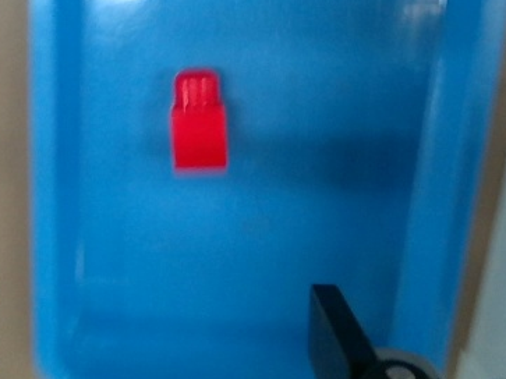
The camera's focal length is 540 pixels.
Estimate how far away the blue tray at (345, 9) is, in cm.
32.2
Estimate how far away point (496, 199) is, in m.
0.35
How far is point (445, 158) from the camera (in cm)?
33.4
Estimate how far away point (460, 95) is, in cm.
32.2
